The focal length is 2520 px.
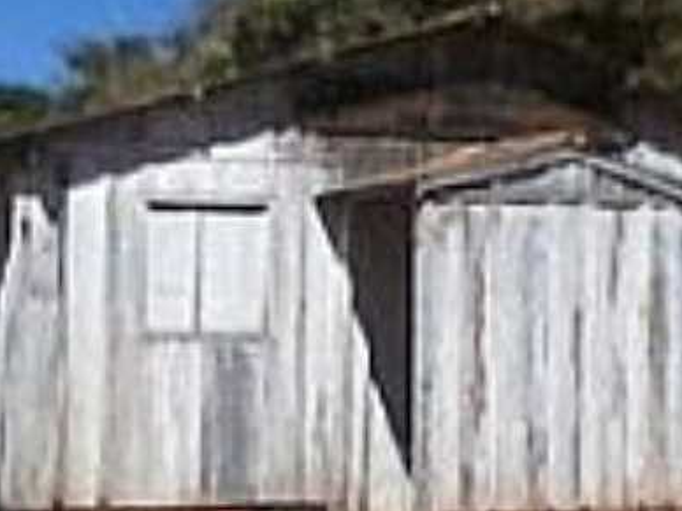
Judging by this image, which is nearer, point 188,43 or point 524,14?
point 524,14

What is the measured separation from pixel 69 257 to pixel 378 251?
2422 millimetres

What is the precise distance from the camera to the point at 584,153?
19.3 m

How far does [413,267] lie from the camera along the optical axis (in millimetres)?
18942

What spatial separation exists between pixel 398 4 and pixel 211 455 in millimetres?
12767

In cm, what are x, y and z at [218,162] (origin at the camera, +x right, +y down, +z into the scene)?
(-92, -70, 1906)

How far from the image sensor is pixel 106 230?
61.1 feet

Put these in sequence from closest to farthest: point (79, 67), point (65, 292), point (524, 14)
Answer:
point (65, 292) → point (524, 14) → point (79, 67)

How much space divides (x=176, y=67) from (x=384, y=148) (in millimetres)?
18570

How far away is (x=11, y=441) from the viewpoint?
61.6 feet

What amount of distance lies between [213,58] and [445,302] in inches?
558

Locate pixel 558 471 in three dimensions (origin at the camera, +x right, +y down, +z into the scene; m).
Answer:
(1.66, 1.66, 19.36)

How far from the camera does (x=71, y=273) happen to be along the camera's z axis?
60.7ft

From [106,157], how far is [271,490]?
9.26 ft

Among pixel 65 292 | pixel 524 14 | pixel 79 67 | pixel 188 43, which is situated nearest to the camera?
pixel 65 292

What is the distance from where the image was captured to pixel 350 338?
63.4ft

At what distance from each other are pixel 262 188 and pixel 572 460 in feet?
10.4

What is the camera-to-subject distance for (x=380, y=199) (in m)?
19.2

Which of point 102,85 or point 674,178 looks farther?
point 102,85

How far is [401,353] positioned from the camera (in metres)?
19.4

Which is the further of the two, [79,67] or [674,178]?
[79,67]

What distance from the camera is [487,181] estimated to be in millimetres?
18774

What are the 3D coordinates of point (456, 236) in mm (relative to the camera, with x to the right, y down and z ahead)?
(857, -144, 18788)
